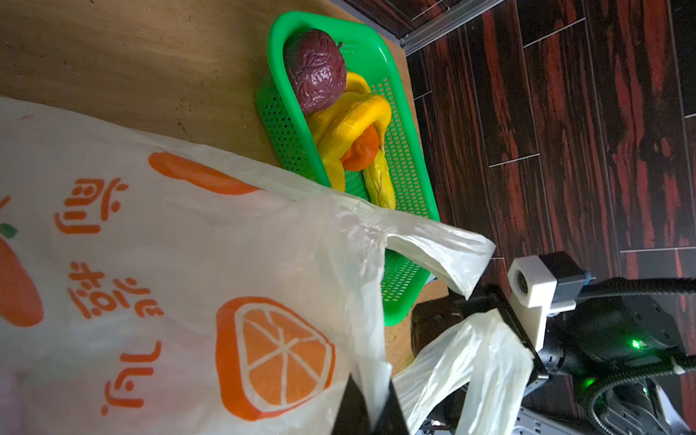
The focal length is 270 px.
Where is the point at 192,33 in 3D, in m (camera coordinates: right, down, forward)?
(-0.167, -0.185, 0.311)

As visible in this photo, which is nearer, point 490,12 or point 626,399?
point 626,399

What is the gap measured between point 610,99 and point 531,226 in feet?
0.906

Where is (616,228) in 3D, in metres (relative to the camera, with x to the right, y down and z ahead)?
(0.559, 0.021, 0.521)

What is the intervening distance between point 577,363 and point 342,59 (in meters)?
0.389

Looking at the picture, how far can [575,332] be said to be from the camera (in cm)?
25.3

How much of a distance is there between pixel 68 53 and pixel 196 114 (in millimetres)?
92

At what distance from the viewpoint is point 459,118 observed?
689 mm

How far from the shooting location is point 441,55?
0.700m

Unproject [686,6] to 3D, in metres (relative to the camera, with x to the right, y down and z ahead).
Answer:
(0.581, -0.341, 0.431)

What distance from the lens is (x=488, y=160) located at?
2.157 ft

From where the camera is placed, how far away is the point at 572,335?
0.256m

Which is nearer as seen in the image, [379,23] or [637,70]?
[637,70]

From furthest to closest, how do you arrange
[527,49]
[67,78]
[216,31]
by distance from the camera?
[527,49], [216,31], [67,78]

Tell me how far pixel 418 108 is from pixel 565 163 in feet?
1.250

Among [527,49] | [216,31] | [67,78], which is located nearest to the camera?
[67,78]

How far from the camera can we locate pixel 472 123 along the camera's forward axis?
67.1cm

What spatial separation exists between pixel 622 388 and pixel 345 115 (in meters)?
0.402

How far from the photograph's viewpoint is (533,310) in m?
0.223

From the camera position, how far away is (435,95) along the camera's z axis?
2.371ft

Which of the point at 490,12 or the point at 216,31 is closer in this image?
the point at 216,31

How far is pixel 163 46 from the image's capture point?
28.9 cm

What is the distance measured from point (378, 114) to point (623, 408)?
1.351 feet
